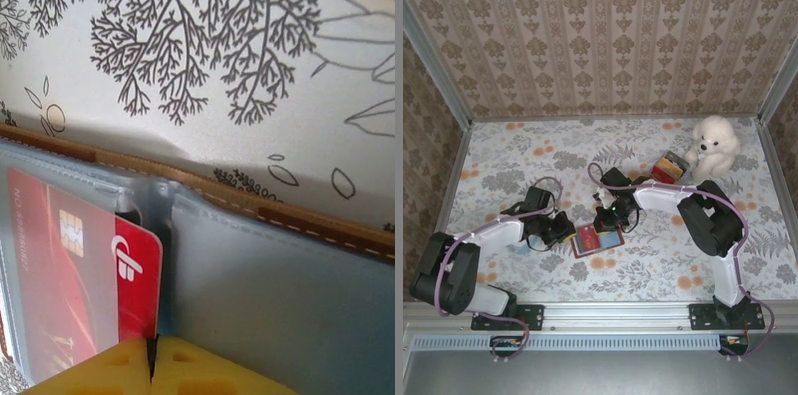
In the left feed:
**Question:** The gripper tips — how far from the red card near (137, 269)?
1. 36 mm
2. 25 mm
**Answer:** 2

